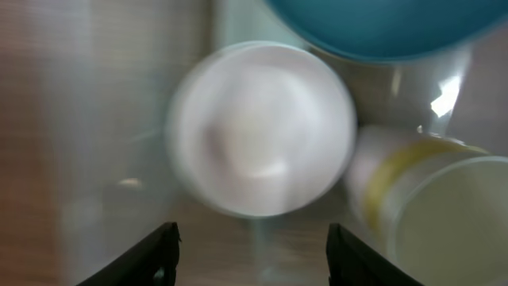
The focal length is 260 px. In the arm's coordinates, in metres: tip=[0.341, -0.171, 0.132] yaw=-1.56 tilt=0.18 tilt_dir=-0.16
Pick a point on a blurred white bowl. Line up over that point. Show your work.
Blurred white bowl: pixel (262, 128)
Spot straight below the gripper: (249, 145)
Offset right in the image: about 0.010 m
Offset up in the image: about 0.014 m
Image right, in the arm's axes = (cos(yaw), sin(yaw)) = (cos(-1.56), sin(-1.56)) = (0.011, -1.000)
Image up, in the arm's axes = (-sin(yaw), cos(yaw)) = (1.000, 0.011)
Move = offset right * image right + offset up * image up = 0.010 * (0.011, -1.000) + 0.014 * (1.000, 0.011) = (0.014, -0.010) m
Goal = tip + move = (0.341, -0.171) + (0.014, -0.010) = (0.355, -0.181) m
Distance to move = sqrt(0.014^2 + (-0.010)^2) = 0.017 m
Lined up to begin with (within 0.02 m)? 0.017 < 0.02, so yes
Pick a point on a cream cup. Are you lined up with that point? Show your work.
Cream cup: pixel (444, 207)
Spot straight below the gripper: (249, 145)
Offset right in the image: about 0.090 m
Offset up in the image: about -0.001 m
Image right, in the arm's axes = (cos(yaw), sin(yaw)) = (cos(-1.56), sin(-1.56)) = (0.011, -1.000)
Image up, in the arm's axes = (-sin(yaw), cos(yaw)) = (1.000, 0.011)
Move = offset right * image right + offset up * image up = 0.090 * (0.011, -1.000) + (-0.001) * (1.000, 0.011) = (0.000, -0.090) m
Goal = tip + move = (0.341, -0.171) + (0.000, -0.090) = (0.341, -0.261) m
Distance to move = sqrt(0.000^2 + (-0.090)^2) = 0.090 m
Lined up (within 0.02 m)? 0.090 >= 0.02, so no
